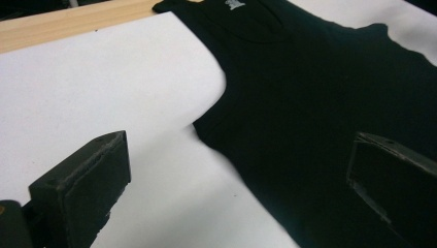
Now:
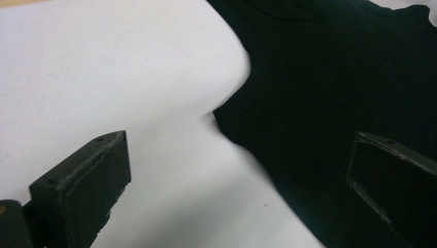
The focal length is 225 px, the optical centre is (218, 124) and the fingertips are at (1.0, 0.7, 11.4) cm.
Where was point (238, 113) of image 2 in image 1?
[214, 123]
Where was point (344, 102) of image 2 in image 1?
[306, 111]
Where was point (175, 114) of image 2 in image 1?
[162, 126]
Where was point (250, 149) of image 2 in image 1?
[223, 152]
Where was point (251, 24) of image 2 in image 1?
[229, 48]
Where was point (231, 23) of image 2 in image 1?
[211, 48]
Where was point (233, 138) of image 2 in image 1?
[209, 144]
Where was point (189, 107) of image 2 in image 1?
[173, 121]
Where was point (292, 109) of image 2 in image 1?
[260, 118]
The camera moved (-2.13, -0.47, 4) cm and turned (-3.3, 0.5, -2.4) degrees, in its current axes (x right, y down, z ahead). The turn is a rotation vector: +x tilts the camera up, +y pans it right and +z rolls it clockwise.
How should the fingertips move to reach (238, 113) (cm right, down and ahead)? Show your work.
In image 1: (214, 123)
Lens distortion: small
Corrected for the turn = (214, 123) rotated by (3.3, -0.5, 2.4) degrees = (212, 110)
Disparity in x = 212 - 238 = -26 px
Pixels from centre = 212 - 218 = -6 px
Depth = (focal length * move right - pixels from centre * move ahead) / disparity = (225 * (-2.13) - (-6) * 4) / (-26) = (-479.25 - (-24)) / (-26) = -455.25 / (-26) = 17.5 cm
Right of the camera = (x - centre x) * depth / focal length = (238 - 218) * 17.5 / 225 = 1.6 cm
Down from the camera = (y - centre y) * depth / focal length = (113 - 124) * 17.5 / 225 = -0.9 cm
Offset = (right, down, depth) - fingertips = (1.6, -0.9, 17.5) - (1.0, 0.7, 11.4) = (0.6, -1.6, 6.1) cm
Between the fingers? no
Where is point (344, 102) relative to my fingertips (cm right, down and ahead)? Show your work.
In image 1: (306, 111)
Lens distortion: small
Corrected for the turn = (306, 111) rotated by (3.3, -0.5, 2.4) degrees = (305, 102)
Disparity in x = 305 - 344 = -39 px
Pixels from centre = 305 - 218 = 87 px
Depth = (focal length * move right - pixels from centre * move ahead) / disparity = (225 * (-2.13) - 87 * 4) / (-39) = (-479.25 - 348) / (-39) = -827.25 / (-39) = 21.2 cm
Right of the camera = (x - centre x) * depth / focal length = (344 - 218) * 21.2 / 225 = 11.9 cm
Down from the camera = (y - centre y) * depth / focal length = (102 - 124) * 21.2 / 225 = -2.1 cm
Offset = (right, down, depth) - fingertips = (11.9, -2.1, 21.2) - (1.0, 0.7, 11.4) = (10.9, -2.8, 9.8) cm
Between the fingers? no
